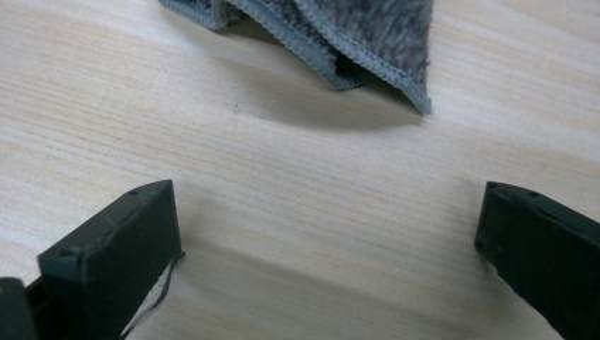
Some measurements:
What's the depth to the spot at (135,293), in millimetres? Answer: 64 millimetres
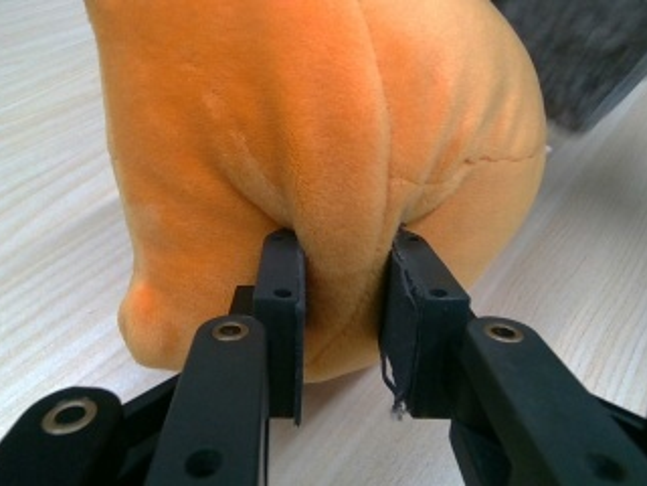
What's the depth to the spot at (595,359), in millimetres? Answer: 159 millimetres
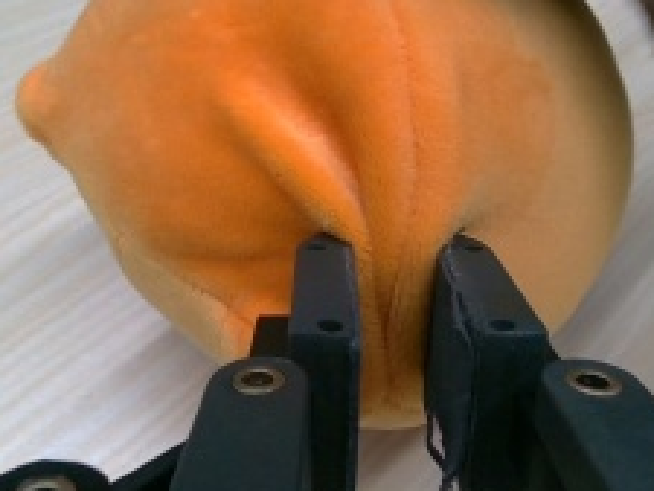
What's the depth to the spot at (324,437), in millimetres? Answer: 79 millimetres
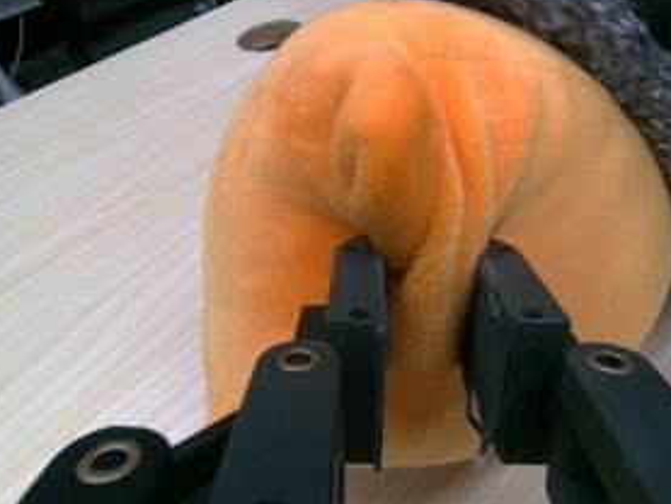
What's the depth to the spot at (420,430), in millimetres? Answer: 102 millimetres
